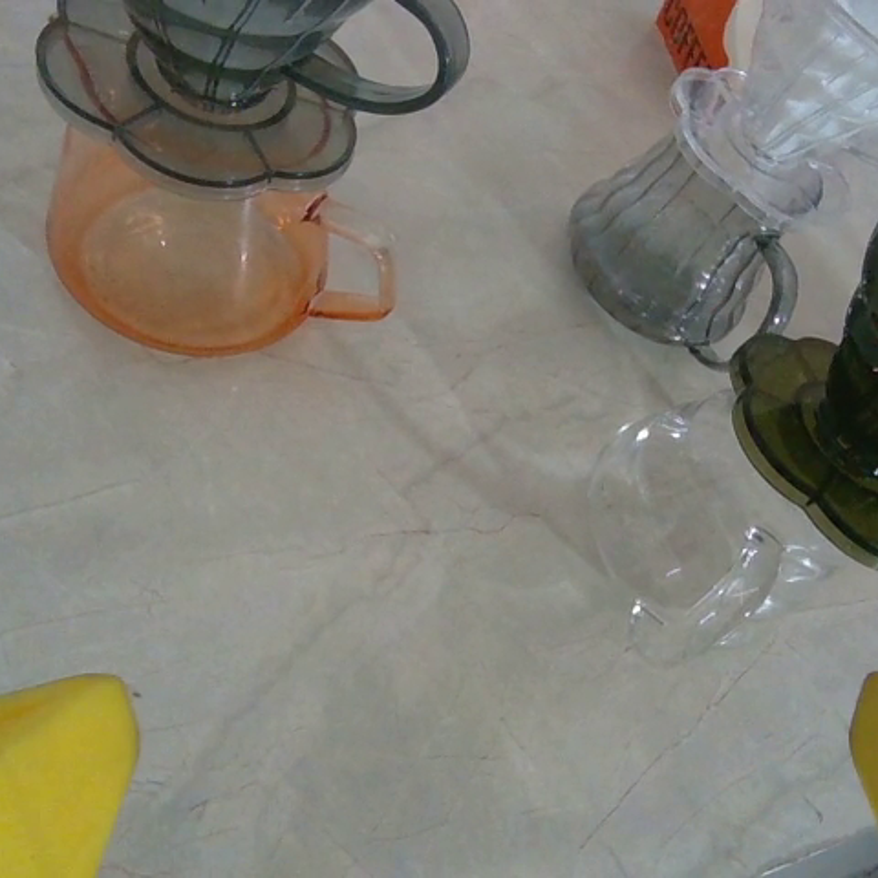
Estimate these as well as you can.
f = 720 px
Q: Looking from the camera, where would a wedge on the gray dripper @ (242,83) stop it from drifting sideways into the gray server @ (653,238), left or right?
A: Right
Q: If this photo were flipped left to right, which half would the gray dripper @ (242,83) appear in, right or left?
A: Right
Q: Which edge of the photo, right or left, is the gray server @ (653,238) farther from?
A: Left
Q: If this photo were rotated 180 degrees, which would then sit nearer the bottom edge, the orange server @ (187,256) or the gray dripper @ (242,83)?
A: The gray dripper
Q: If this image were projected onto a see-through screen, is the orange server @ (187,256) on the right or left for viewers on the projector's side?
A: Left
Q: Compared with the gray dripper @ (242,83), does the gray server @ (653,238) need the focus ring turned more toward minimum focus?
A: No
